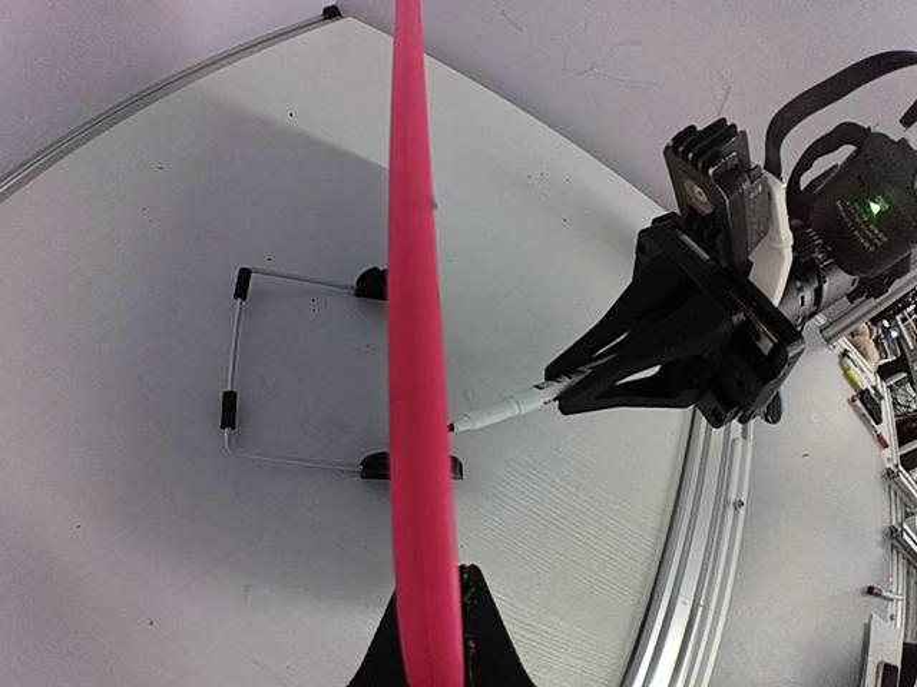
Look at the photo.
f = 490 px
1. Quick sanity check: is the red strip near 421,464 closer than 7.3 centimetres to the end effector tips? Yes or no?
Yes
